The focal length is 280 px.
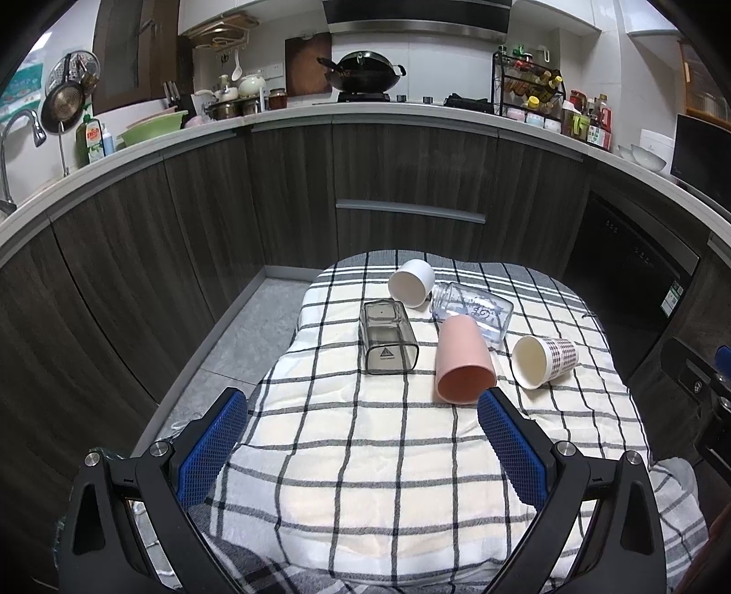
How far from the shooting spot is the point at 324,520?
8.57 inches

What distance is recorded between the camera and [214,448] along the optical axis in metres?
0.076

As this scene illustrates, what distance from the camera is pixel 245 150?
3.153ft

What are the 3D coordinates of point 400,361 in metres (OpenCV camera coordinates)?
(0.053, 0.071, 0.382)

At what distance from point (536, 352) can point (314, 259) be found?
1084 millimetres

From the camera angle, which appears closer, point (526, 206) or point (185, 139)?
point (185, 139)

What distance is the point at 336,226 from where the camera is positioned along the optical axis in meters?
1.129

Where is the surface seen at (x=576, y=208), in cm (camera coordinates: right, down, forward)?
(84.7, -40.1, 81.7)

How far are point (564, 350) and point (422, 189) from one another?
32.25 inches

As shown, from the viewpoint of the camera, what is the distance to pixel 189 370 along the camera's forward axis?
0.875 meters

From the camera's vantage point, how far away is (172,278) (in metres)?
0.741

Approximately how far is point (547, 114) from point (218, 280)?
1615 millimetres

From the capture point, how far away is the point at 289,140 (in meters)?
0.918

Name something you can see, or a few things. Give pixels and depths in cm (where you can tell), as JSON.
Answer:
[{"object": "smoky square cup", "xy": [387, 338], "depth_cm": 39.5}, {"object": "checked paper cup", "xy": [543, 360], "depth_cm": 30.2}, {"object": "clear bottle", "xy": [475, 313]}, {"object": "pink cup", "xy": [462, 363], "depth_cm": 29.3}, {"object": "checked cloth", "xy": [365, 433], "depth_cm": 29.9}, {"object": "white cup", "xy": [411, 282], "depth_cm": 44.3}]

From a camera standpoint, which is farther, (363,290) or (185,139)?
(185,139)

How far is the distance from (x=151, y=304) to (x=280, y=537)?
0.756 meters

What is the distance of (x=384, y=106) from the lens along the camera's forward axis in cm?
76.5

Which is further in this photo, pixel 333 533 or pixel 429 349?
pixel 429 349
